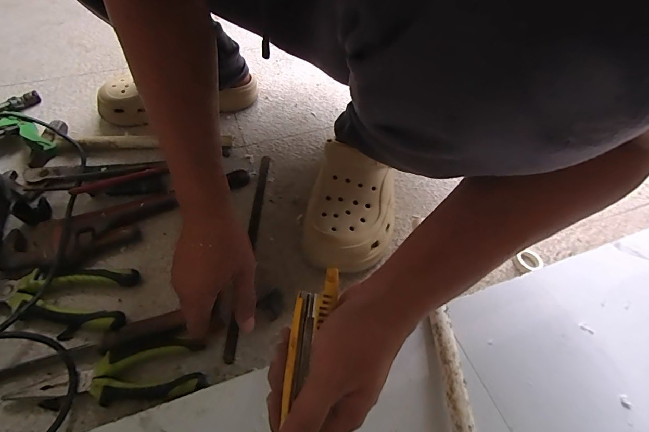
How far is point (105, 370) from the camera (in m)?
0.341
